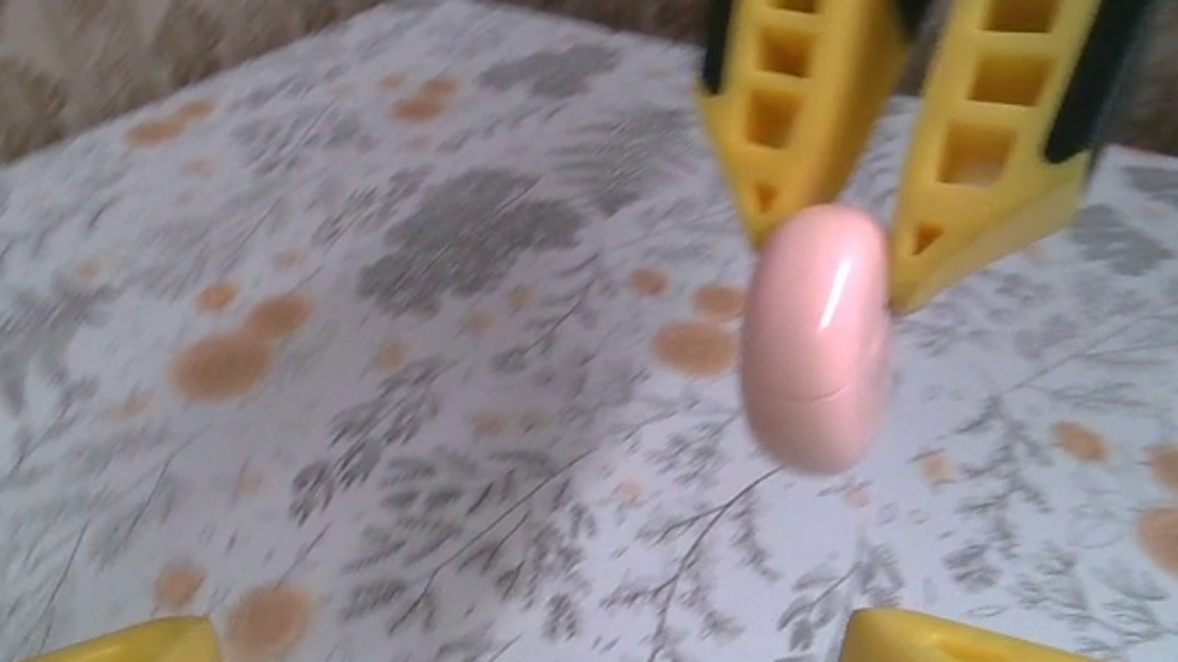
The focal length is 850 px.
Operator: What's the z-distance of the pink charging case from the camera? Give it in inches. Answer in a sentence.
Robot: The distance from the camera to the pink charging case comes out to 5.3 inches.
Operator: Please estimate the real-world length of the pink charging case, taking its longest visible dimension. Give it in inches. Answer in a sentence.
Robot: The real-world length of the pink charging case comes to approximately 1.8 inches.
